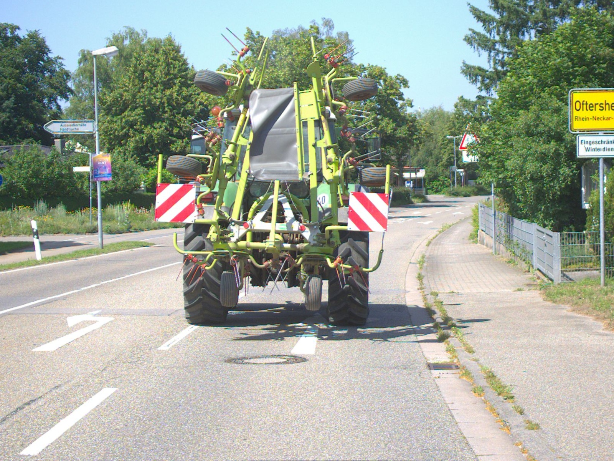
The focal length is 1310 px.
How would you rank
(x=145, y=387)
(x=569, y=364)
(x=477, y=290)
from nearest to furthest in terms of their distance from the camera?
(x=145, y=387)
(x=569, y=364)
(x=477, y=290)

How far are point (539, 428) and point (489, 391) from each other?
6.04 ft

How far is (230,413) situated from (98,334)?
5991mm

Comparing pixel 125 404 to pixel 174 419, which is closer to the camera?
pixel 174 419

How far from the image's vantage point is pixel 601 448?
8.12 meters

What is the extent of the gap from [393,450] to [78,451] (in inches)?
78.6

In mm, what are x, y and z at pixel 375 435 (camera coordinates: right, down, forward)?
(467, 1394, 9001)

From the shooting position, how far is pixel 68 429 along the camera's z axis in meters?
9.05

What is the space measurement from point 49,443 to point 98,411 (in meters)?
1.32

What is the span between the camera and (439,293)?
22.1 meters

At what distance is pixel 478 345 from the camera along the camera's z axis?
45.9 feet

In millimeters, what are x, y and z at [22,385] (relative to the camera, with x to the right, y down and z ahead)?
(-2402, 1296, 11150)

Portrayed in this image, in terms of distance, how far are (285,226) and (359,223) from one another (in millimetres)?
1289

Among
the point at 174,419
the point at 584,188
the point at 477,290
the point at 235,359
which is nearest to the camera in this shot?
the point at 174,419

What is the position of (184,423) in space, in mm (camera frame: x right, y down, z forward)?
(-871, 1363, 9346)

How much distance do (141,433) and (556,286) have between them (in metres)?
13.8

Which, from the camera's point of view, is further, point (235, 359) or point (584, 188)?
point (584, 188)

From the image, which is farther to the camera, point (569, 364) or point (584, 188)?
point (584, 188)

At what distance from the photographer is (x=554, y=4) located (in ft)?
214

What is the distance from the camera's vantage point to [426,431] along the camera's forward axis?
9.14 metres

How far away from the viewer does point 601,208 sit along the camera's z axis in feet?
71.4

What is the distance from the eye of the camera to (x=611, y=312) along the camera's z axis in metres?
16.8

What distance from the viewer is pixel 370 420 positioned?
958cm
